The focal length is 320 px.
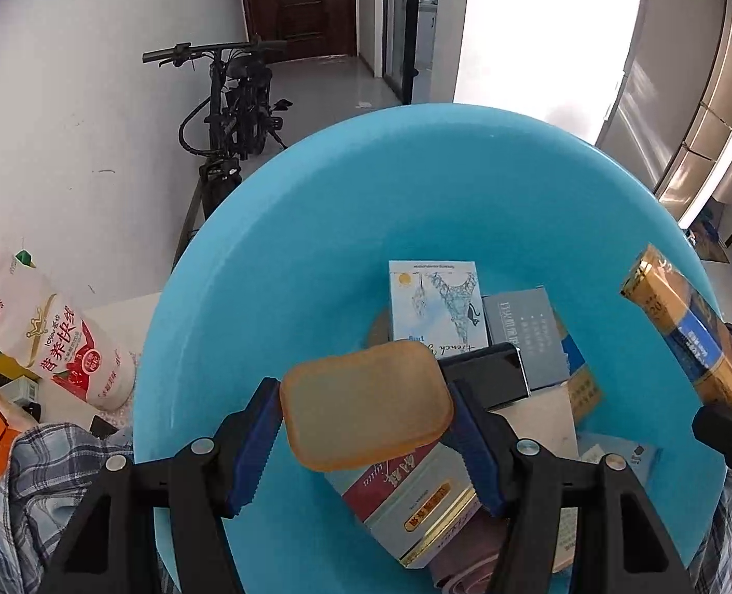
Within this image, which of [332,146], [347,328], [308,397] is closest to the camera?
[308,397]

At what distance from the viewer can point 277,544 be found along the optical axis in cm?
9.9

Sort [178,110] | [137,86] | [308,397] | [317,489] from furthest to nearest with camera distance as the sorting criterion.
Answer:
[178,110] → [137,86] → [317,489] → [308,397]

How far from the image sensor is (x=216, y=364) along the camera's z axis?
0.346 feet

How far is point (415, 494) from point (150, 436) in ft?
0.36

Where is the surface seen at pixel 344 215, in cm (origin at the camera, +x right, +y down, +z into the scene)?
(-1.0, -3.9, 14.8)

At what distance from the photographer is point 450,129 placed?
142mm

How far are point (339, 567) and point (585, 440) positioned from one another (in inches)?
6.85

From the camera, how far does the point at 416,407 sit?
10.4 centimetres

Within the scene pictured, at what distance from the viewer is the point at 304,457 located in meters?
0.09

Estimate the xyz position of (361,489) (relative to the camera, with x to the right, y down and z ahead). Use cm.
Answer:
(-0.2, 9.5, 13.7)

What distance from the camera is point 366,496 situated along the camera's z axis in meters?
0.13

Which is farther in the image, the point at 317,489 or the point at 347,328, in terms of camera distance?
the point at 347,328

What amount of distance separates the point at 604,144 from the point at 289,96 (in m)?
2.37

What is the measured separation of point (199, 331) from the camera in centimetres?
10.0

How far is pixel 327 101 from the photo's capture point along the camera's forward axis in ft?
7.07

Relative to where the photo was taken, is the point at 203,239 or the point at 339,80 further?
the point at 339,80

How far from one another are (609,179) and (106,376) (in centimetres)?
38.2

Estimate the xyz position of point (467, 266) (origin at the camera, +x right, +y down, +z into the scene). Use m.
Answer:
(0.064, -0.019, 0.192)

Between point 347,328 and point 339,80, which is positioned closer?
point 347,328

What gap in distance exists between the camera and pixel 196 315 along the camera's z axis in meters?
0.10

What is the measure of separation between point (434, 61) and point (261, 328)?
157.4 centimetres

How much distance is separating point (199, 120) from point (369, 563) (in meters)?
1.95
